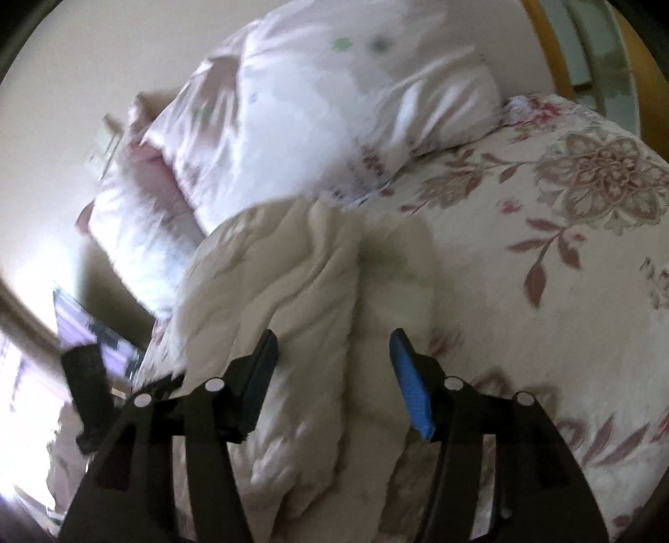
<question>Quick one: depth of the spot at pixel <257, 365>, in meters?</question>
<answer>The camera is 0.09 meters from the spot at pixel <257, 365>.</answer>
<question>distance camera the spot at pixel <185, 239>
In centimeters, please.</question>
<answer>About 44 centimeters.</answer>
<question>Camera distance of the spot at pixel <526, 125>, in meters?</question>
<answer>Roughly 0.23 meters from the viewpoint.</answer>
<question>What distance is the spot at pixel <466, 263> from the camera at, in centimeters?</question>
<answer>It's 19 centimeters away.</answer>
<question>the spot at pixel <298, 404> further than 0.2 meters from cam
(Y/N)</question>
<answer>N</answer>
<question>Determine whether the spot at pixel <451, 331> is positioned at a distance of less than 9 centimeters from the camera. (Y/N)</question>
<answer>N</answer>
